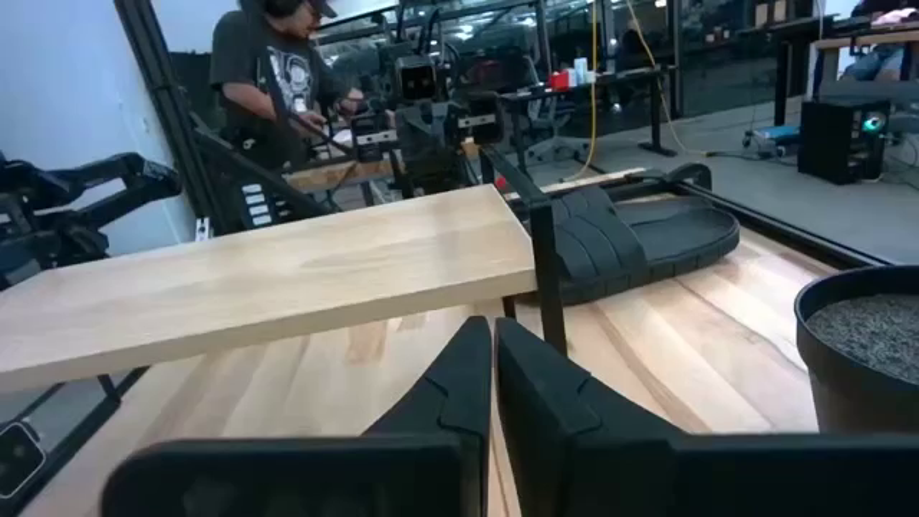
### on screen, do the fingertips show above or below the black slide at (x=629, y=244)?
below

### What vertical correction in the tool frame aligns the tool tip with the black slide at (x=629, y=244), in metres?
0.104 down

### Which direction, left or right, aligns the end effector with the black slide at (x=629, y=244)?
right

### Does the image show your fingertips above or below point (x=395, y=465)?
above

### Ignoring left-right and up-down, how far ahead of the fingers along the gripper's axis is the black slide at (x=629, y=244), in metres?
0.360

